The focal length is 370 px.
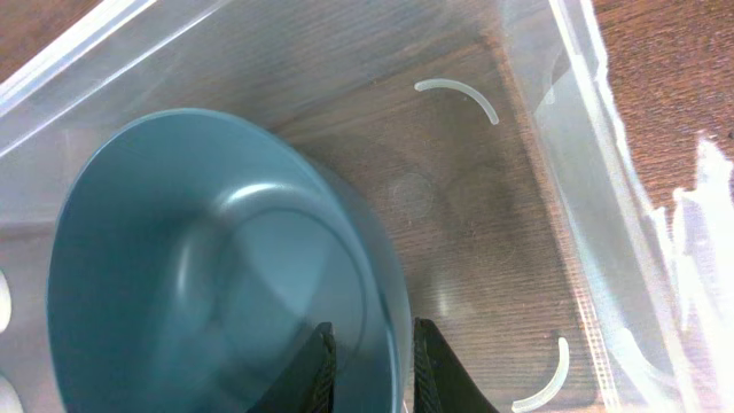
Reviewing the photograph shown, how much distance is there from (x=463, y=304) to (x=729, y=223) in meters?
0.10

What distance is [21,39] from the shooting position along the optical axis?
283 mm

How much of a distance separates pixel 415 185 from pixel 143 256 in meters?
0.13

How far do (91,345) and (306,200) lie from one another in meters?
0.11

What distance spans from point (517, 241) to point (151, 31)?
240 millimetres

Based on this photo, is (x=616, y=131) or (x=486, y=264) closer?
(x=616, y=131)

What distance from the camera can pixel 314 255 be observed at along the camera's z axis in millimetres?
177

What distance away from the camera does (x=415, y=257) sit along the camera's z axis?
0.17 m

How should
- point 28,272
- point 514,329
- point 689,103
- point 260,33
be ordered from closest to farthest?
point 689,103
point 514,329
point 260,33
point 28,272

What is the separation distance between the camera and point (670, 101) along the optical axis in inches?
5.22

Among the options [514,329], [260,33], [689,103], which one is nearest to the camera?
[689,103]

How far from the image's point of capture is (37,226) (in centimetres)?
29.1

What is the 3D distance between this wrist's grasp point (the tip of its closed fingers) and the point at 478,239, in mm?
86

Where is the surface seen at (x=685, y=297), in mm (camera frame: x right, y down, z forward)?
(118, 34, 135)

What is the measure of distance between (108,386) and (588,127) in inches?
8.84

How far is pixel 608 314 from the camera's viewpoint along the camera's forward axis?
5.71 inches

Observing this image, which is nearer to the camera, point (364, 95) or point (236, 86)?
point (364, 95)

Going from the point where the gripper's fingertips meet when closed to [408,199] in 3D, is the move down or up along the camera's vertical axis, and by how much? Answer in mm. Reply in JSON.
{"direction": "up", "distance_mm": 38}

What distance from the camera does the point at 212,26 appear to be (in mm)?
209

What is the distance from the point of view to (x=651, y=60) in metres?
0.13

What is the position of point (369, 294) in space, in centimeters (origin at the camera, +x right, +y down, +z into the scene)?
(0.3, 4.0, 16.8)

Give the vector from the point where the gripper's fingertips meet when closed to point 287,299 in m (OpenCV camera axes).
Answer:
(-0.037, 0.012, 0.087)

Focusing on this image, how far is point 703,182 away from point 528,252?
6.4 centimetres

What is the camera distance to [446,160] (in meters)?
0.17

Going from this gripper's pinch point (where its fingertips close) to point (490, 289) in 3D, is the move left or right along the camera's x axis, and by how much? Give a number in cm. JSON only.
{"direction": "right", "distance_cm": 5.5}

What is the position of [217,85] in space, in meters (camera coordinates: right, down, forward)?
(-0.083, -0.068, 0.211)

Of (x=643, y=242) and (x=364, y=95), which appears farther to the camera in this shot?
(x=364, y=95)
